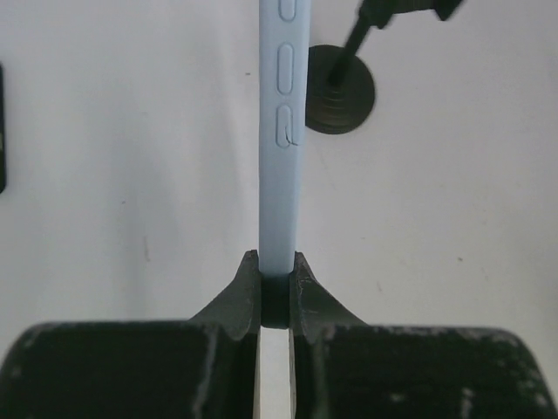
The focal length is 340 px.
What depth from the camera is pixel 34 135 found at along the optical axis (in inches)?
13.06

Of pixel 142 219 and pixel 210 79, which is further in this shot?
pixel 210 79

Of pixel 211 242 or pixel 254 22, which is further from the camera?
pixel 254 22

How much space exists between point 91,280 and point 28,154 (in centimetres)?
13.9

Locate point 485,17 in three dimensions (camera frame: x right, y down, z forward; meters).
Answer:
(0.288, -0.276, 0.478)

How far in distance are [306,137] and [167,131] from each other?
0.150 meters

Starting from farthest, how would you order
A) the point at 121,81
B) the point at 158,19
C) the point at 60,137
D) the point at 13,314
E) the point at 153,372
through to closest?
the point at 158,19
the point at 121,81
the point at 60,137
the point at 13,314
the point at 153,372

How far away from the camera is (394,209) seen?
1.257 ft

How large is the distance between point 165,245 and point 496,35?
52.0 cm

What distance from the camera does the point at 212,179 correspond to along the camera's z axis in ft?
1.161

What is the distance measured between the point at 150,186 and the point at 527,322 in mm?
437

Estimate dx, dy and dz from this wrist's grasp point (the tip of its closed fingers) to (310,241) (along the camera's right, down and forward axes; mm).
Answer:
(32, 13, 208)

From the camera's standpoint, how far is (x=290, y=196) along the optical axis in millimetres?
100

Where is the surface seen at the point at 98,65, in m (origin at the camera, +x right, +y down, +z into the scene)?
(-0.196, -0.156, 0.360)

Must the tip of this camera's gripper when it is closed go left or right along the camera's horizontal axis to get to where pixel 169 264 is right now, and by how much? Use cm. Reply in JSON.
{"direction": "left", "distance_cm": 10.6}

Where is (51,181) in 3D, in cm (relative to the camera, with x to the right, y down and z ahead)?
(-22.2, -3.0, 32.5)

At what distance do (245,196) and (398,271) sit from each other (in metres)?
0.182

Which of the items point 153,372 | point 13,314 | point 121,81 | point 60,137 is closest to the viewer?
point 153,372

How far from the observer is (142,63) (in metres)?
0.370

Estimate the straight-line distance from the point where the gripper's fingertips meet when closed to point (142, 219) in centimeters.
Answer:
22.7

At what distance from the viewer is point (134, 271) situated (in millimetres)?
320

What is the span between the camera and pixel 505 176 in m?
0.421

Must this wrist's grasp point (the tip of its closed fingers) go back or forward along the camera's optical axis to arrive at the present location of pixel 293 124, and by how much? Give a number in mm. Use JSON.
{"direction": "back", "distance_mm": 59}

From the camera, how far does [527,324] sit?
1.245ft

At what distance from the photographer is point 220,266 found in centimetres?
33.5

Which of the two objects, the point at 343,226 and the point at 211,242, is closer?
the point at 211,242

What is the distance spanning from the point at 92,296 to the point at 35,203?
0.104 m
